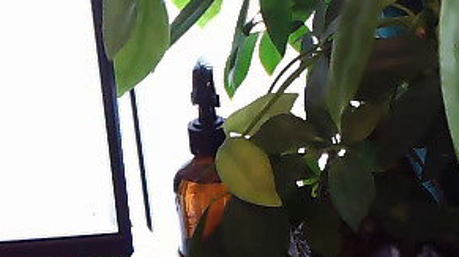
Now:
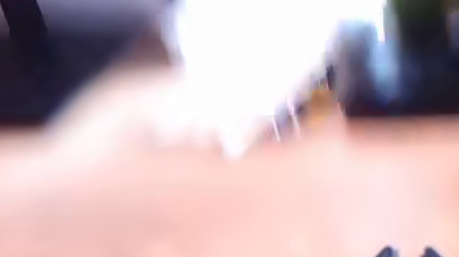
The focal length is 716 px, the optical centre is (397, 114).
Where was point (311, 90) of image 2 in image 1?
out of view
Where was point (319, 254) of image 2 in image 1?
out of view
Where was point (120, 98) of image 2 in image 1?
out of view
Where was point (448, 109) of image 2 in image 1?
out of view
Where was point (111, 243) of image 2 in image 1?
out of view
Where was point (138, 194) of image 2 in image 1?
out of view
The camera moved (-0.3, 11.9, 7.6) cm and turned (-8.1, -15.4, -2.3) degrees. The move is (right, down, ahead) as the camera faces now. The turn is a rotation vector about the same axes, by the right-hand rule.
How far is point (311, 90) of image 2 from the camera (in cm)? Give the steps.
In image 1: out of view, so can't triangulate
Depth by eye ≈ 46.8 cm
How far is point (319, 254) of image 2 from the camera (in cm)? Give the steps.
In image 1: out of view, so can't triangulate
Depth by eye ≈ 33.3 cm
